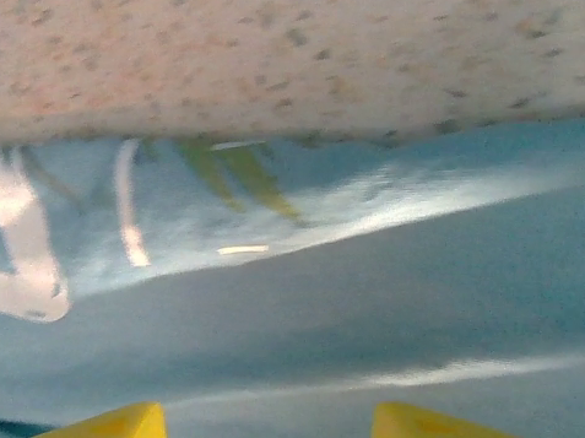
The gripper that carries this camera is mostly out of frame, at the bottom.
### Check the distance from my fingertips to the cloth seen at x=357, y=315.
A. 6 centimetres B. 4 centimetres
B

